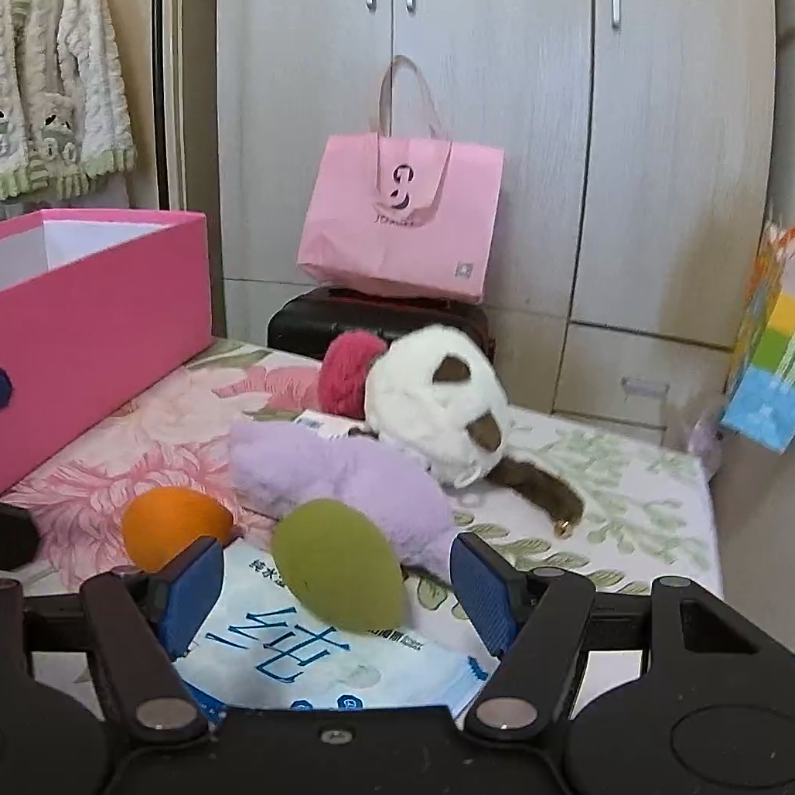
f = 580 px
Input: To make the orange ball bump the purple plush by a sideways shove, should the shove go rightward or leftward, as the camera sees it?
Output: rightward
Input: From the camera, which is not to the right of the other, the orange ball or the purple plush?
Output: the orange ball
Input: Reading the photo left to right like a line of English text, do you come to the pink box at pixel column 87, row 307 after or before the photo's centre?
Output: before
